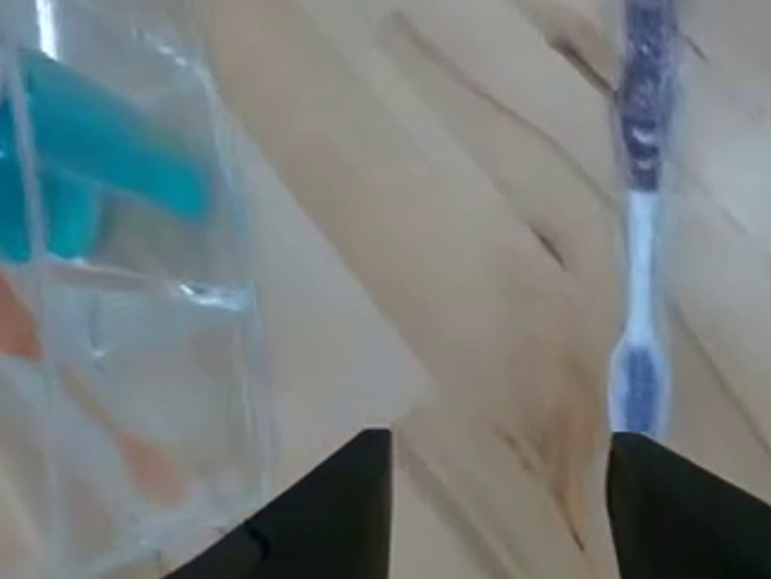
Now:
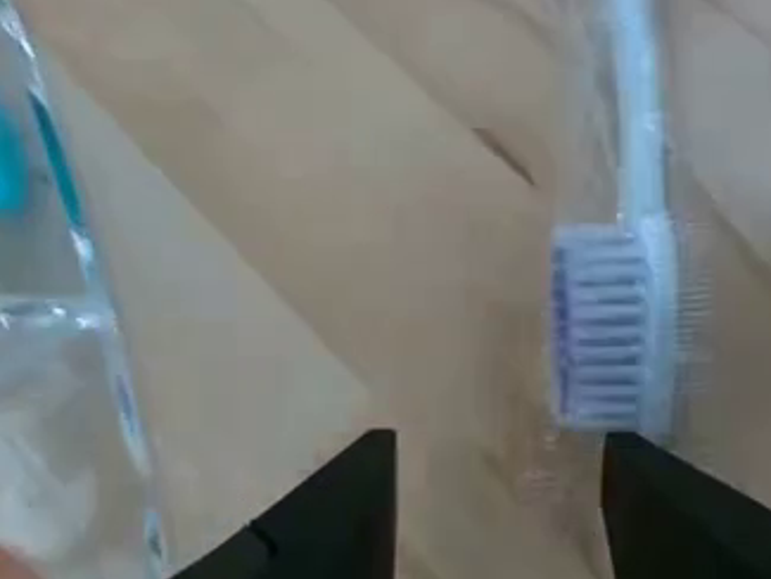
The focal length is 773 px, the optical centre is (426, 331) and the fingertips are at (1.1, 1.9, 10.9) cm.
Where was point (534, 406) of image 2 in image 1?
[545, 409]
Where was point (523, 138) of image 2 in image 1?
[564, 241]
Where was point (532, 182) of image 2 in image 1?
[564, 267]
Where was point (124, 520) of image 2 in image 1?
[242, 449]
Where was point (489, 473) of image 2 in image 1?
[508, 447]
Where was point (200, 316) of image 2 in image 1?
[321, 314]
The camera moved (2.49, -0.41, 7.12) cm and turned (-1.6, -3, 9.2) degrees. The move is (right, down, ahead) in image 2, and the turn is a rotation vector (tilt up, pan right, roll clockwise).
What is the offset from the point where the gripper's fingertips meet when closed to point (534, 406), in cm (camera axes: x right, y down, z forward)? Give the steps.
In image 1: (545, 409)
Lens distortion: small
With the camera's turn undone = (545, 409) rotated by (1.6, 3, -9.2) degrees = (596, 365)
Shift in x = 596 - 534 = 62 px
Pixels from centre = 596 - 426 = 170 px
Depth = (focal length × move right - pixels from centre × move ahead) / shift = (773 × 2.49 - 170 × 7.12) / 62 = (1924.77 - 1210.4) / 62 = 714.37 / 62 = 11.5 cm
Right of the camera = (x - centre x) × depth / focal length = (534 - 426) × 11.5 / 773 = 1.6 cm
Down from the camera = (y - centre y) × depth / focal length = (406 - 331) × 11.5 / 773 = 1.1 cm
Offset = (right, down, depth) - fingertips = (1.6, 1.1, 11.5) - (1.1, 1.9, 10.9) = (0.5, -0.8, 0.6) cm
Between the fingers? maybe
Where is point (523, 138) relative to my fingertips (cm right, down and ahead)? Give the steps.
In image 1: (564, 241)
Lens distortion: small
With the camera's turn undone = (564, 241) rotated by (1.6, 3, -9.2) degrees = (588, 194)
Shift in x = 588 - 523 = 65 px
Pixels from centre = 588 - 426 = 162 px
Depth = (focal length × move right - pixels from centre × move ahead) / shift = (773 × 2.49 - 162 × 7.12) / 65 = (1924.77 - 1153.44) / 65 = 771.33 / 65 = 11.9 cm
Right of the camera = (x - centre x) × depth / focal length = (523 - 426) × 11.9 / 773 = 1.5 cm
Down from the camera = (y - centre y) × depth / focal length = (138 - 331) × 11.9 / 773 = -3.0 cm
Offset = (right, down, depth) - fingertips = (1.5, -3.0, 11.9) - (1.1, 1.9, 10.9) = (0.4, -4.9, 1.0) cm
Between the fingers? no
